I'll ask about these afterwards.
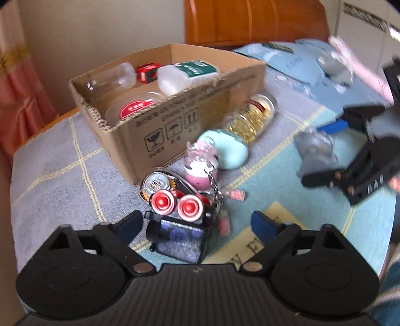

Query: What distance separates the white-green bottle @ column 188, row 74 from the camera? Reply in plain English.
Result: Somewhere near 0.242 m.
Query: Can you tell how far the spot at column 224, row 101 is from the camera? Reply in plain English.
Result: Approximately 0.216 m.
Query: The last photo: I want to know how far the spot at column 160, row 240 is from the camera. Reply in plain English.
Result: It's 0.125 m away.
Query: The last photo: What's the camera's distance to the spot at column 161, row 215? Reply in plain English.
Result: Depth: 0.129 m.
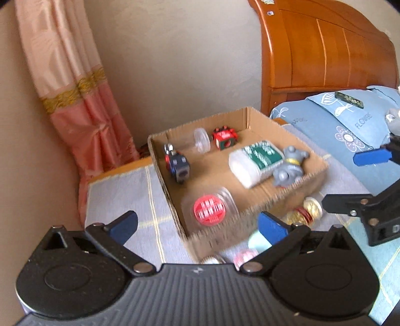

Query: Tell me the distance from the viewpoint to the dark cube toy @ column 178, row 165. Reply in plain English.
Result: It's about 0.307 m away.
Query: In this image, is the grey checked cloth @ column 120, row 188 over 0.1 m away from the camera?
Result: yes
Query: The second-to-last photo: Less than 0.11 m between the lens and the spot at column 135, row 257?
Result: yes
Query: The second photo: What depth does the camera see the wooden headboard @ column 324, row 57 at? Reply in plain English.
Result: The depth is 0.673 m.
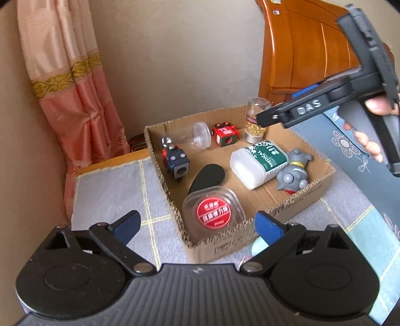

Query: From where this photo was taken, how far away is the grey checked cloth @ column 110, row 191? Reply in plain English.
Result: Looks like 0.311 m.
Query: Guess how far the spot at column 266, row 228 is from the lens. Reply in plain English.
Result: That's 0.116 m.
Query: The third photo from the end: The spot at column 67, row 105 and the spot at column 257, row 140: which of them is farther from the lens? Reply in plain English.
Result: The spot at column 67, row 105 is further away.
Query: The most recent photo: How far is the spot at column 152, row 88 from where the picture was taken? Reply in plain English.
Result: Somewhere near 0.785 m.
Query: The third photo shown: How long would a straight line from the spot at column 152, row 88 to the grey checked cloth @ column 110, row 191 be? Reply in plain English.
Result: ~0.628 m
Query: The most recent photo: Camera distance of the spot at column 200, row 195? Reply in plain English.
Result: The spot at column 200, row 195 sits about 0.238 m away.
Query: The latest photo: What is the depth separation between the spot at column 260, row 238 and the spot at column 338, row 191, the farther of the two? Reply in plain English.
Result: 0.068 m, approximately.
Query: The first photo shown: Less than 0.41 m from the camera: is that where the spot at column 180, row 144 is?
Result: yes
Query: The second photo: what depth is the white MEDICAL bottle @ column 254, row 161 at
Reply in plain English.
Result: It's about 0.293 m away.
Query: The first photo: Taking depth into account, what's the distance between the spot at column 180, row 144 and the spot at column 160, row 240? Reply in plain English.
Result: Somewhere around 0.109 m.
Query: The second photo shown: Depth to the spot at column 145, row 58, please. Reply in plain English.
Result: 0.702 m or so.
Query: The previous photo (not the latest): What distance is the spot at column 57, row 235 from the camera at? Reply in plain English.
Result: It's about 0.074 m away.
